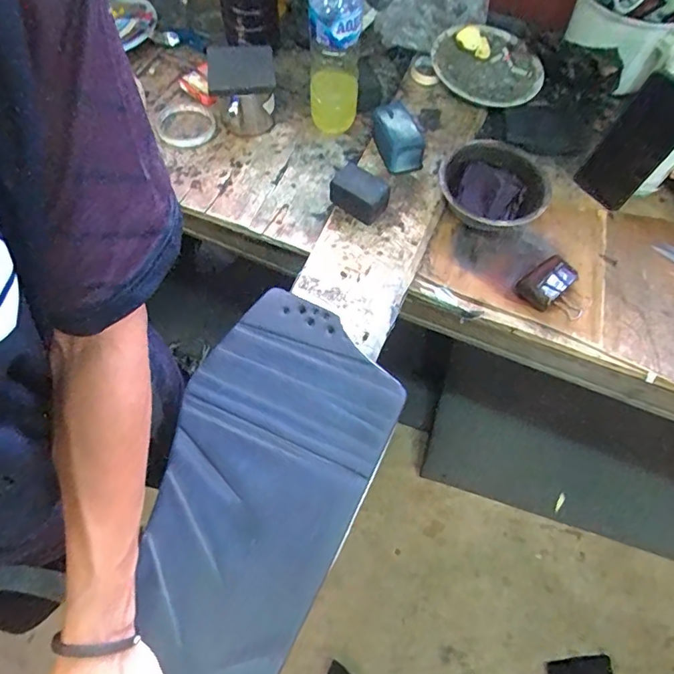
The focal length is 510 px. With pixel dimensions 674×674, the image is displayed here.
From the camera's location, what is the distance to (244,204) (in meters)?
0.678

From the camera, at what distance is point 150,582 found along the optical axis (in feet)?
1.525

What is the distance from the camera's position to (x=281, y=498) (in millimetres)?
492

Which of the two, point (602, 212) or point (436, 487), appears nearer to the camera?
point (602, 212)

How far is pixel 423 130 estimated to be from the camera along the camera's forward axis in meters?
0.714

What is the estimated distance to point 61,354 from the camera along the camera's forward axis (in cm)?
35.0

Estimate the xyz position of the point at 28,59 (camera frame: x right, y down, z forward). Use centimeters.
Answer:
(-12.6, -11.4, 20.7)

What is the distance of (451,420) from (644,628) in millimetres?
706

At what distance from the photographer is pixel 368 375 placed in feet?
1.769

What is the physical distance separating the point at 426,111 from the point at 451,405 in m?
0.802

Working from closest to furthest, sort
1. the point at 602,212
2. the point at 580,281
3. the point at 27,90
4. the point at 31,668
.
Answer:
1. the point at 27,90
2. the point at 580,281
3. the point at 602,212
4. the point at 31,668

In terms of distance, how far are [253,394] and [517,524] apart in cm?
104.0

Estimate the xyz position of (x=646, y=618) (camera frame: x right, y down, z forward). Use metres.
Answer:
(0.793, 0.721, 1.294)

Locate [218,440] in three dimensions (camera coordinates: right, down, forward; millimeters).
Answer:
(-121, 107, 518)

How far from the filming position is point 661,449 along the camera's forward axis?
117.5 centimetres

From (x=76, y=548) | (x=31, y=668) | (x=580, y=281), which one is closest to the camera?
(x=76, y=548)

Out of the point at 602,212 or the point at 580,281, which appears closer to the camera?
the point at 580,281

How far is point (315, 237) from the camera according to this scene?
653 millimetres

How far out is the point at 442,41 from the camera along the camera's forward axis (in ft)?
2.520

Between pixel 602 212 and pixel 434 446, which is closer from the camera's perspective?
pixel 602 212

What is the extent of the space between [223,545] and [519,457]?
1.008 meters

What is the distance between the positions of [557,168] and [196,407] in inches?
22.82

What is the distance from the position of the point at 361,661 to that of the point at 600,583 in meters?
0.650
